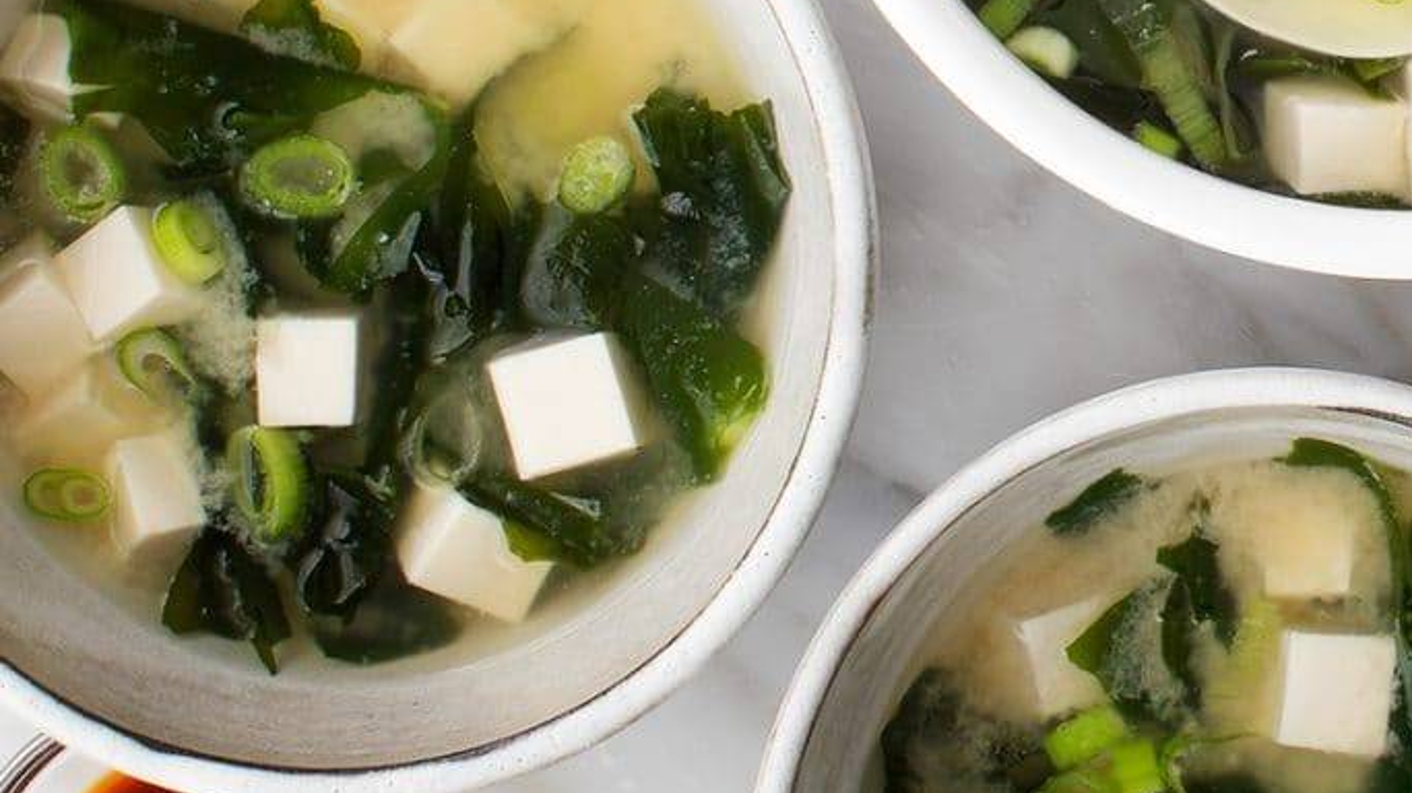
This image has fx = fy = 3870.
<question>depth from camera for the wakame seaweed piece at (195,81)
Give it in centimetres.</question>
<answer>Roughly 59.1 cm from the viewpoint.</answer>
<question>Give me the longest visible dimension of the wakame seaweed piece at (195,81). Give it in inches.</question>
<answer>It measures roughly 2.1 in.</answer>
